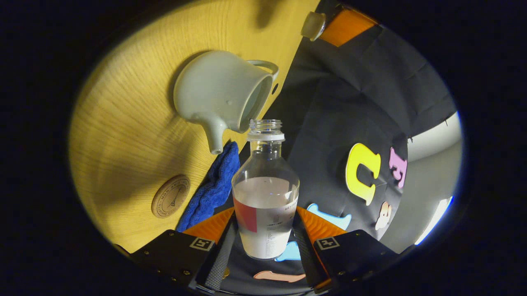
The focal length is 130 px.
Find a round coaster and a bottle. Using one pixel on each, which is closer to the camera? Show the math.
Round coaster: at (171, 195), depth: about 13.6 cm
Bottle: at (266, 182), depth: about 9.2 cm
Compare the depths: 9.2 < 13.6
Closer: bottle
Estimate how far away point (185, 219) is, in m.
0.194
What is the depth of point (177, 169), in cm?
14.4
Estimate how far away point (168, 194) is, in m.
0.129
